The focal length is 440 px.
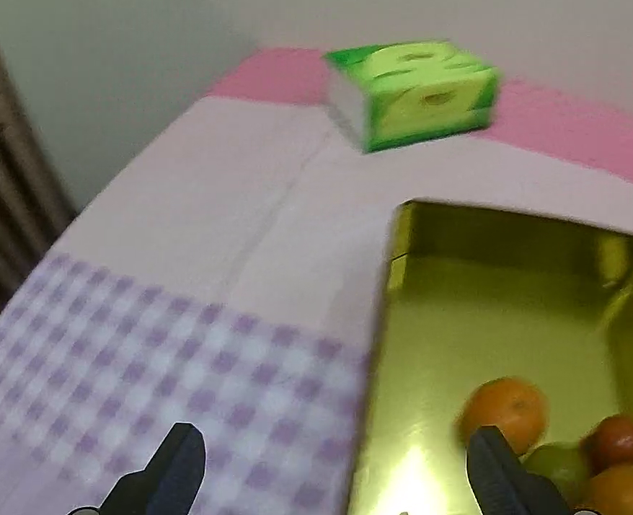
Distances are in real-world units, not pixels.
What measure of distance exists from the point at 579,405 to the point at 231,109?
16.00 inches

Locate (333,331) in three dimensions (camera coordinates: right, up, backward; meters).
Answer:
(0.010, -0.042, -0.250)

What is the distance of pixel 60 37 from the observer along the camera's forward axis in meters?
0.648

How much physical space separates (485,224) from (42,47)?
0.861 metres

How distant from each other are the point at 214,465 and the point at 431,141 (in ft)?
1.029

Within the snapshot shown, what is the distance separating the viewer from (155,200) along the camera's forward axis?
348mm

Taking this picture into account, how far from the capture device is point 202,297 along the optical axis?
27.4 cm

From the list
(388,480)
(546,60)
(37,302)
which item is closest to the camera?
(388,480)

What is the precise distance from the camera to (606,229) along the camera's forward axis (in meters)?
0.227

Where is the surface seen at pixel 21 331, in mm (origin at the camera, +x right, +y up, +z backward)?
(-216, -47, -269)

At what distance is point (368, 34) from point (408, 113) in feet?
0.698

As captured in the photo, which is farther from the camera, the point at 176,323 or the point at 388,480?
the point at 176,323

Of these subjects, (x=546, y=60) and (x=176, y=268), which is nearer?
(x=176, y=268)

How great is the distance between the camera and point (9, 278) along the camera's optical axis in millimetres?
885

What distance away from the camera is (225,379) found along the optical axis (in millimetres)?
234

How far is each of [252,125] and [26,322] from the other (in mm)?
267

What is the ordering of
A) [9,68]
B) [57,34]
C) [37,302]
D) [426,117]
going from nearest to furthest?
[37,302], [426,117], [57,34], [9,68]

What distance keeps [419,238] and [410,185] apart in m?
0.082

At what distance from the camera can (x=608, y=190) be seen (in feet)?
1.073

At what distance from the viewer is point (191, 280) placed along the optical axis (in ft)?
0.937

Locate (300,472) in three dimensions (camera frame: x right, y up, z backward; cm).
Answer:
(-0.8, -10.3, -19.6)

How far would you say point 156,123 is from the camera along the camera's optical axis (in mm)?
732

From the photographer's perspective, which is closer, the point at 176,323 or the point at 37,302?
the point at 176,323
